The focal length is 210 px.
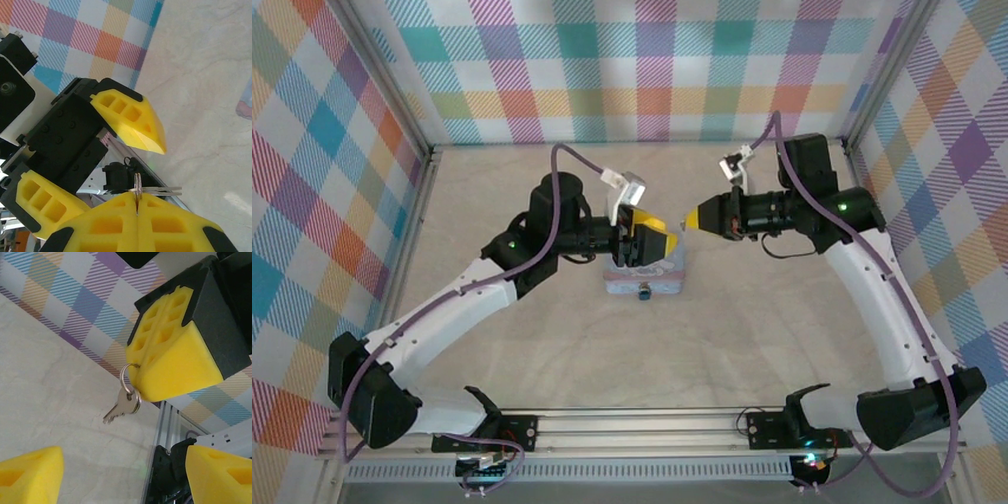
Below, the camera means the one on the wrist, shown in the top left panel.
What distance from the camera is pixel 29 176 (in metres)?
0.14

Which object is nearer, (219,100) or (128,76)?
(219,100)

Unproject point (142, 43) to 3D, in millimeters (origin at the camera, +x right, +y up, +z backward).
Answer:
(66, 324, -811)

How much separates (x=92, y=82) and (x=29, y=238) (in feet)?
12.57

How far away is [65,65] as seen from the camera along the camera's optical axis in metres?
0.72

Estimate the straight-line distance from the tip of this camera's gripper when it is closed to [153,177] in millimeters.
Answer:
530

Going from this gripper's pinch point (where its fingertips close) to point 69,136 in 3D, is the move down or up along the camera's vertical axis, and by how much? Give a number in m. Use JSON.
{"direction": "up", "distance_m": 0.027}

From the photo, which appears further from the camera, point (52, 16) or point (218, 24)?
point (52, 16)

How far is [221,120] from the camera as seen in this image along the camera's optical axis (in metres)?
0.45

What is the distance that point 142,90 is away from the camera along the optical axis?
737mm

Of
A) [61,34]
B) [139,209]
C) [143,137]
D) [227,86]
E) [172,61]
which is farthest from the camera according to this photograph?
[61,34]

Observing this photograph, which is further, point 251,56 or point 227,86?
point 227,86

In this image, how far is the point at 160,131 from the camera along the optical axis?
138 millimetres

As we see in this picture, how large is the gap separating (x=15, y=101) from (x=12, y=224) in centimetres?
126.1

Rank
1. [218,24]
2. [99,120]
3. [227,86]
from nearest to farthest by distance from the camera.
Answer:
[99,120]
[227,86]
[218,24]

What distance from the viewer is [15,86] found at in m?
0.13

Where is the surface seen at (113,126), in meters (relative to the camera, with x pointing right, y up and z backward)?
(-0.010, 0.000, -0.167)

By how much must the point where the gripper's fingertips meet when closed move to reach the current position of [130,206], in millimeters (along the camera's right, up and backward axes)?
(-4, 5, 15)

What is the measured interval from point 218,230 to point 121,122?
9.4cm

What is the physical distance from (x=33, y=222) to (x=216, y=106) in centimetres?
44.0

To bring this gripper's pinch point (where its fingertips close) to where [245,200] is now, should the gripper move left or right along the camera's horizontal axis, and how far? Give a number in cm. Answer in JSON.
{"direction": "right", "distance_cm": 22.0}

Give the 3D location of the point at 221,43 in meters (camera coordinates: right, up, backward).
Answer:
(0.225, 0.193, -0.474)

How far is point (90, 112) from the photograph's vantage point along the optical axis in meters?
0.18

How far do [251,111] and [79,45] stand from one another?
592 millimetres

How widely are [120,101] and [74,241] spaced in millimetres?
106

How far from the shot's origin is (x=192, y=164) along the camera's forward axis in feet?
1.62

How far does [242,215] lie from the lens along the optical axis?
0.38 meters
